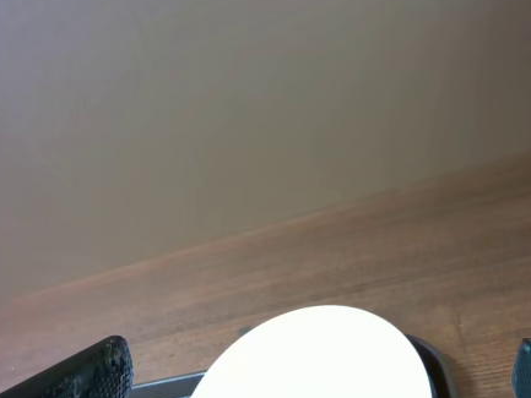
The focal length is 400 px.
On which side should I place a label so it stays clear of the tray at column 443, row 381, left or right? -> Left.
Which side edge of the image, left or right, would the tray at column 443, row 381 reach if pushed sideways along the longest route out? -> Left.
